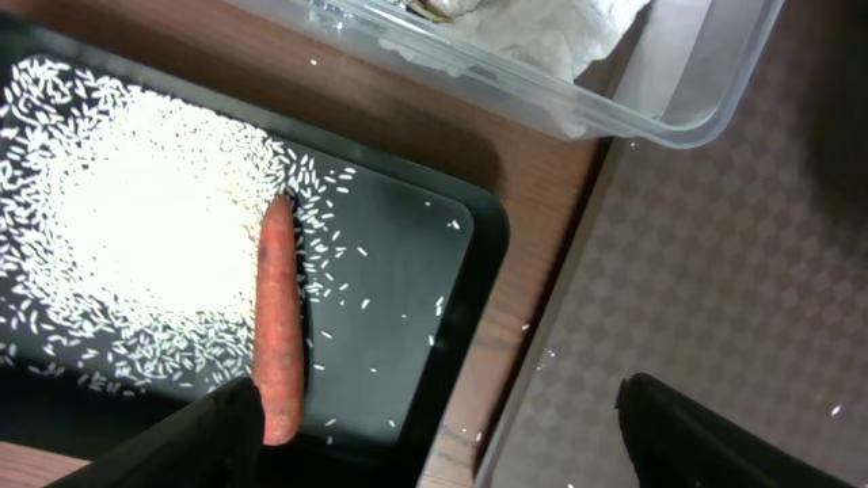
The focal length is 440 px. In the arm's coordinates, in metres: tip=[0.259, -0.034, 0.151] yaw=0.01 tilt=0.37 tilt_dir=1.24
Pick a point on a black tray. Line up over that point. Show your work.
Black tray: at (406, 271)
Spot straight below the gripper: (398, 273)
Offset right in the picture ~ 0.004 m
Offset up in the picture ~ 0.001 m
Picture right, in the arm's axes = (cos(yaw), sin(yaw)) = (cos(0.01), sin(0.01)) = (1.000, 0.010)
Picture up, in the arm's axes = (-sin(yaw), cos(yaw)) = (-0.010, 1.000)
Move = offset right * picture right + offset up * picture up = 0.004 * (1.000, 0.010) + 0.001 * (-0.010, 1.000) = (0.004, 0.001) m
Target = tip + move = (0.259, -0.034) + (0.004, 0.001) = (0.263, -0.033) m
Distance to move = sqrt(0.004**2 + 0.001**2) = 0.004 m
Lined up already (within 0.02 m)? 0.004 < 0.02, so yes
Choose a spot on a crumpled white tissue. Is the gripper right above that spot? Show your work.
Crumpled white tissue: at (544, 27)
Spot straight below the gripper: (398, 273)
Offset right in the picture ~ 0.067 m
Offset up in the picture ~ 0.125 m
Picture right, in the arm's axes = (cos(yaw), sin(yaw)) = (cos(0.01), sin(0.01)) = (1.000, 0.010)
Picture up, in the arm's axes = (-sin(yaw), cos(yaw)) = (-0.010, 1.000)
Move = offset right * picture right + offset up * picture up = 0.067 * (1.000, 0.010) + 0.125 * (-0.010, 1.000) = (0.066, 0.126) m
Target = tip + move = (0.259, -0.034) + (0.066, 0.126) = (0.325, 0.092) m
Distance to move = sqrt(0.066**2 + 0.126**2) = 0.142 m
Lined up (within 0.02 m)? 0.142 >= 0.02, so no
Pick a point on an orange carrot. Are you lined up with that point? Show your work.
Orange carrot: at (278, 319)
Spot straight below the gripper: (398, 273)
Offset right in the picture ~ -0.063 m
Offset up in the picture ~ -0.020 m
Picture right, in the arm's axes = (cos(yaw), sin(yaw)) = (cos(0.01), sin(0.01)) = (1.000, 0.010)
Picture up, in the arm's axes = (-sin(yaw), cos(yaw)) = (-0.010, 1.000)
Move = offset right * picture right + offset up * picture up = -0.063 * (1.000, 0.010) + (-0.020) * (-0.010, 1.000) = (-0.063, -0.021) m
Target = tip + move = (0.259, -0.034) + (-0.063, -0.021) = (0.196, -0.055) m
Distance to move = sqrt((-0.063)**2 + (-0.021)**2) = 0.066 m
Lined up (within 0.02 m)? 0.066 >= 0.02, so no
